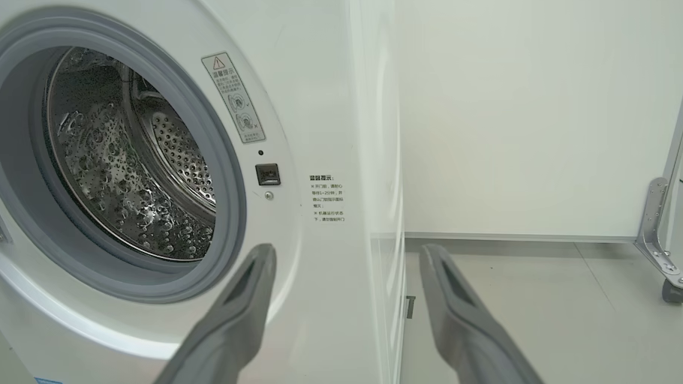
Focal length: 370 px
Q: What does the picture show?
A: A gripper is in front of a white front-loading washing machine with its drum open to view, beside a plain white panel.
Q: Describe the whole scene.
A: A white front-loading washing machine stands on the left, with a shiny metal drum inside a grey rubber seal and printed labels on its front. To the right is a plain white panel with a grey bottom edge and a wheeled metal foot, above a pale, glossy floor. Two grey gripper fingers reach in from the bottom.
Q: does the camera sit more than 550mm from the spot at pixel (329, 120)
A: nope
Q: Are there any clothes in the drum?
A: No, none are visible.
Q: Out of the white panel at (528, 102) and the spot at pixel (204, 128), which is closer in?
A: spot at pixel (204, 128)
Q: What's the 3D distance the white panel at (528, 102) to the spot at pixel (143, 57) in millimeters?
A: 682
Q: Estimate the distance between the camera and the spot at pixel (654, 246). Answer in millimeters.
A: 790
